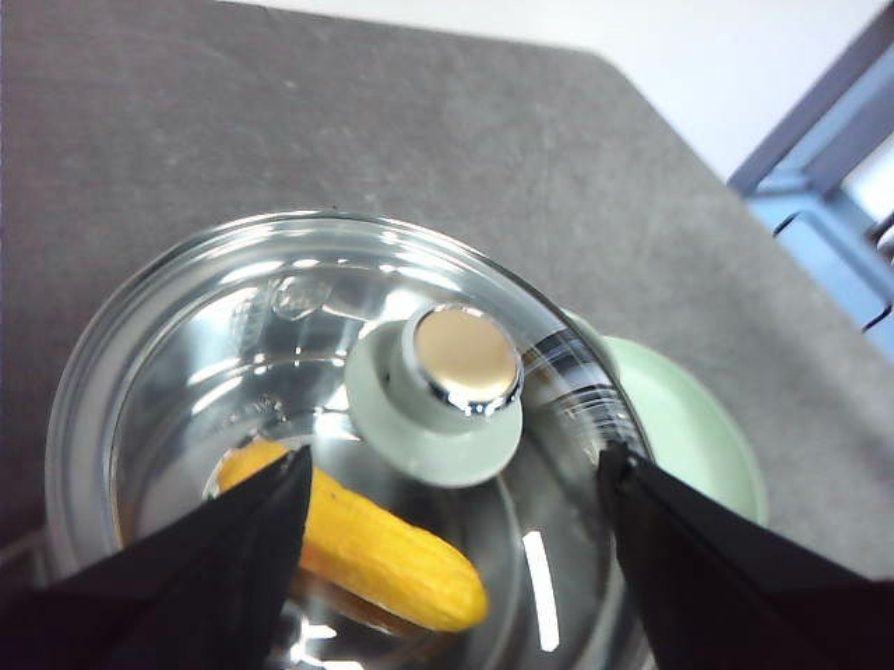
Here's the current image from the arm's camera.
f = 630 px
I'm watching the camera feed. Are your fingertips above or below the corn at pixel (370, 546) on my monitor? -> Above.
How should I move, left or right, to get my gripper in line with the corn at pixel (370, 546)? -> Left.
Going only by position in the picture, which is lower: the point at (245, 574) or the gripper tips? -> The point at (245, 574).
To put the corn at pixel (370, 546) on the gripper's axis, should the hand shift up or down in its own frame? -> Down.
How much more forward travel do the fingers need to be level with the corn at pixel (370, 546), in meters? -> 0.100 m.
